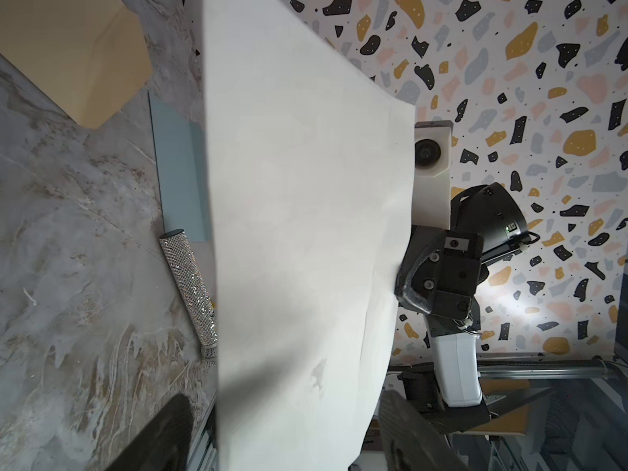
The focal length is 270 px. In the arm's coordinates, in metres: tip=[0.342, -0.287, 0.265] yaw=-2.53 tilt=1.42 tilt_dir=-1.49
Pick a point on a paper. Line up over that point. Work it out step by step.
Paper: pixel (75, 44)
Where the gripper would land: left of the image
Gap right in the image ≈ -0.033 m, after correcting for the viewing angle (in raw pixels, the point is right of the landing spot)
Gap up in the image ≈ 0.340 m
Image right, in the arm's axes = (cos(yaw), sin(yaw)) = (cos(-2.53), sin(-2.53)) = (-0.819, -0.574)
Image up, in the arm's axes = (-sin(yaw), cos(yaw)) = (0.574, -0.819)
Move = gap right · image right + gap up · image up = -0.033 · (-0.819, -0.574) + 0.340 · (0.574, -0.819) = (0.222, -0.260) m
Goal = tip + move = (0.342, -0.287) + (0.222, -0.260) = (0.564, -0.547) m
Distance to move = √(0.222² + (-0.260)²) = 0.342 m
Already lined up (within 0.02 m)? 0.342 ≥ 0.02, so no
